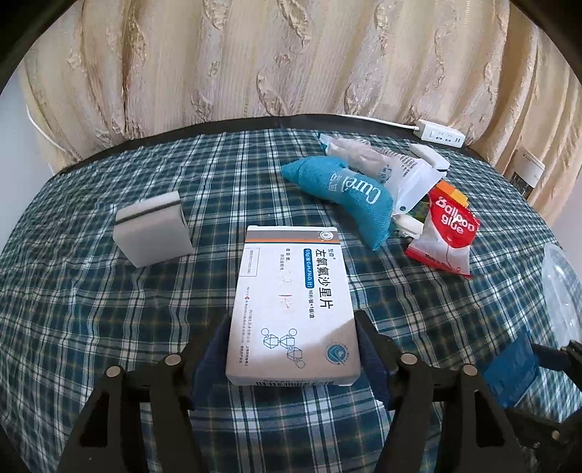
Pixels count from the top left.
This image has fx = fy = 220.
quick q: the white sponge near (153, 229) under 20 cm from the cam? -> yes
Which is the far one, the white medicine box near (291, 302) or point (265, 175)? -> point (265, 175)
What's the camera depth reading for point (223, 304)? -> 13.7 cm
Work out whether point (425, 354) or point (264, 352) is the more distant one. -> point (425, 354)
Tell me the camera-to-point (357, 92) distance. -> 34.7 cm
